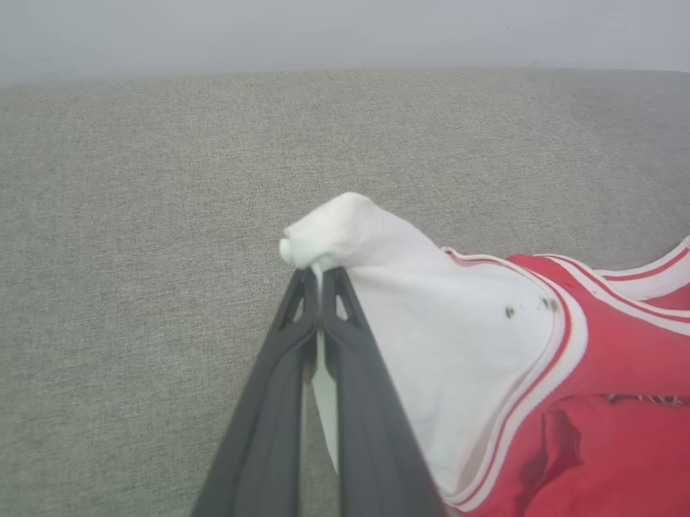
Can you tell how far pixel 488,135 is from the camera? 296 millimetres
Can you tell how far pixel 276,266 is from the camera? 205 millimetres
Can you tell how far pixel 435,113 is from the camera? 302 millimetres
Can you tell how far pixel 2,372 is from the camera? 160 millimetres
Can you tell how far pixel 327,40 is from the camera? 446 millimetres
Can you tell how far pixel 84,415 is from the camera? 157 millimetres
